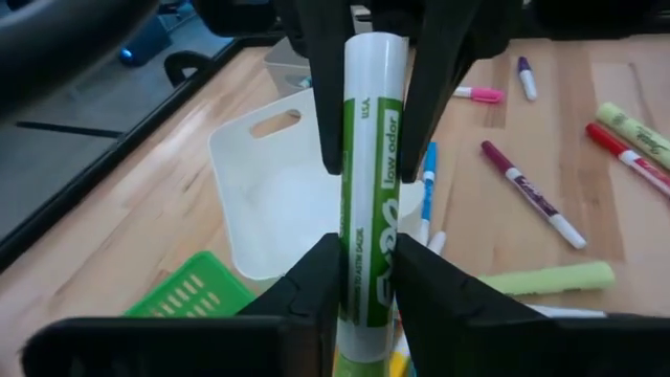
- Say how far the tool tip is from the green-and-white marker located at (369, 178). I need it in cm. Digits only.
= 2.9
